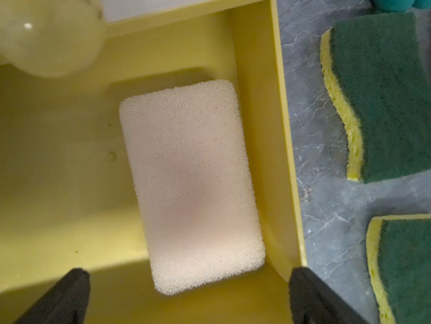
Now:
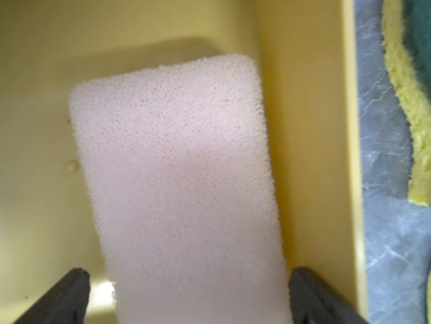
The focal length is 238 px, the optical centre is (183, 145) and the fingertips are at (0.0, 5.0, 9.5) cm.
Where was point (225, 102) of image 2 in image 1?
[215, 108]
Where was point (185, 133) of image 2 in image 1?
[191, 128]
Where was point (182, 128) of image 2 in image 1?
[189, 125]
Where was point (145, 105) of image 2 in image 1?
[166, 111]
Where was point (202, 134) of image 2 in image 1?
[201, 129]
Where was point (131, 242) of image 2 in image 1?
[160, 200]
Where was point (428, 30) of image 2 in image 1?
[344, 62]
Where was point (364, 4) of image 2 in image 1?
[308, 43]
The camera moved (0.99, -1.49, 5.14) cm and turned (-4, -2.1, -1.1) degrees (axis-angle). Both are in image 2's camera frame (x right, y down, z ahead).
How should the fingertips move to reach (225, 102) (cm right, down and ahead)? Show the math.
Match in image 1: (215, 108)
Lens distortion: small, but non-square pixels can throw off triangulation
Depth ≈ 9.7 cm
Right of the camera = (x - centre x) * depth / focal length = (225 - 183) * 9.7 / 238 = 1.7 cm
Down from the camera = (y - centre y) * depth / focal length = (102 - 145) * 9.7 / 238 = -1.8 cm
From the fingertips = (right, down, depth) - fingertips = (1.7, -1.8, 9.7) - (0.0, 5.0, 9.5) = (1.7, -6.8, 0.2) cm
Between the fingers? no
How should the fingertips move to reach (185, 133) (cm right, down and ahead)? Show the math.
Match in image 1: (191, 128)
Lens distortion: small, but non-square pixels can throw off triangulation
Depth ≈ 9.6 cm
Right of the camera = (x - centre x) * depth / focal length = (185 - 183) * 9.6 / 238 = 0.1 cm
Down from the camera = (y - centre y) * depth / focal length = (133 - 145) * 9.6 / 238 = -0.5 cm
From the fingertips = (right, down, depth) - fingertips = (0.1, -0.5, 9.6) - (0.0, 5.0, 9.5) = (0.1, -5.5, 0.1) cm
Between the fingers? no
